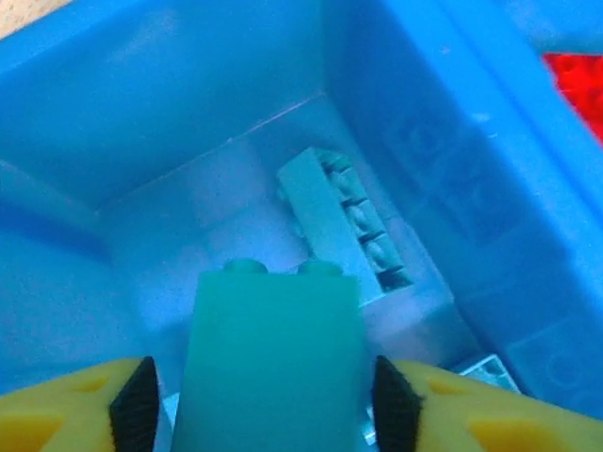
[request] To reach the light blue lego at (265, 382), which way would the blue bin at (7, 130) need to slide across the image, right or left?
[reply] right
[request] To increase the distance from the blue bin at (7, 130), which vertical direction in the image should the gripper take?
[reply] down
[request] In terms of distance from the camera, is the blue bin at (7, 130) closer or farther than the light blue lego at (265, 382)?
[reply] farther
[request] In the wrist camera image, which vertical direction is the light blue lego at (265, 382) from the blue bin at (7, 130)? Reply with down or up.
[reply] down
